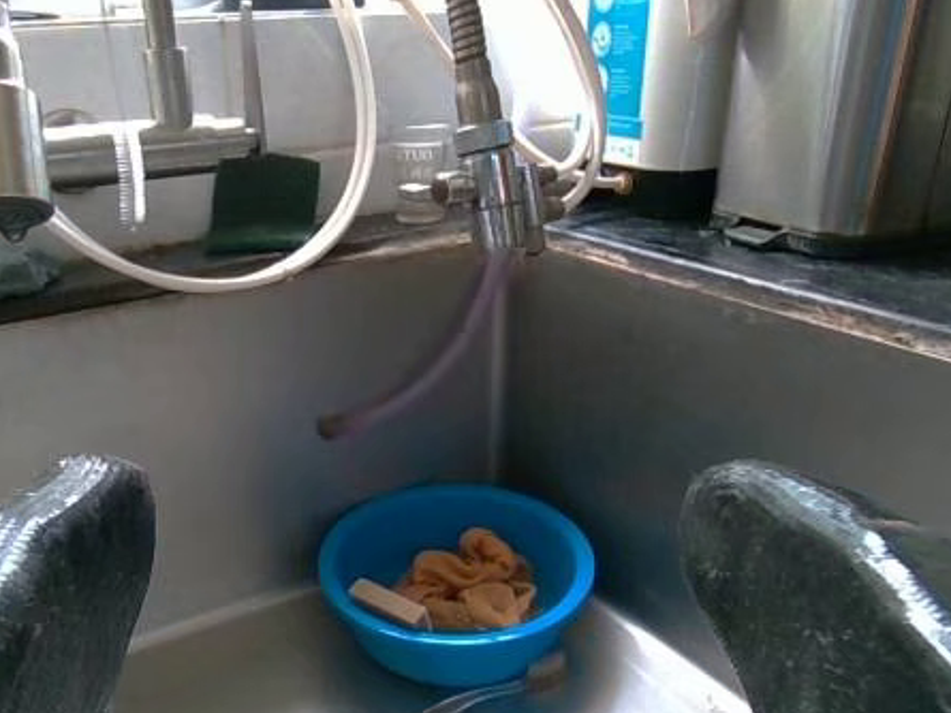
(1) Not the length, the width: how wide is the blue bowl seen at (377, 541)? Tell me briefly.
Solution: About 158 millimetres, judging by the image.
